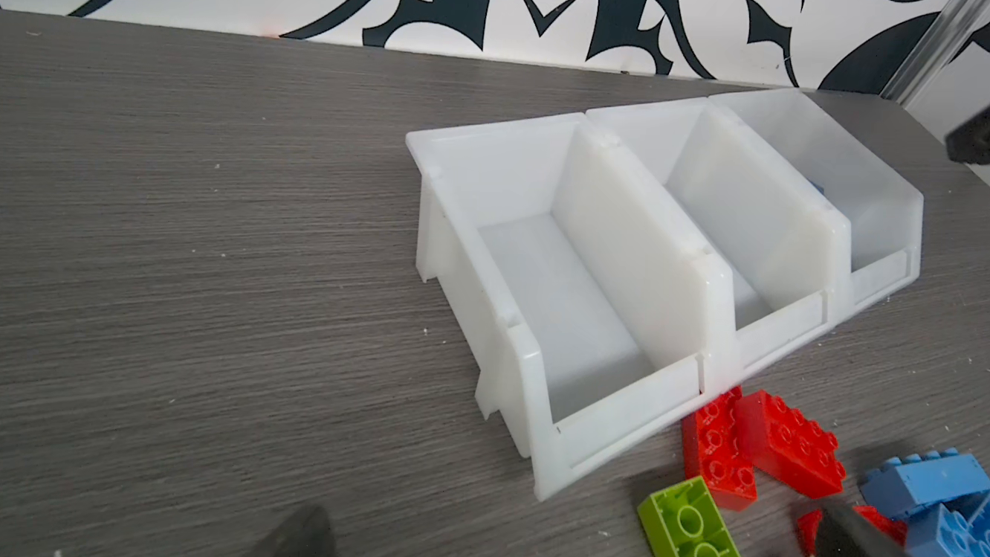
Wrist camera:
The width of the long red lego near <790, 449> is 3.8 centimetres.
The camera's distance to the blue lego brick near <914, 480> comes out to 27.9 centimetres.
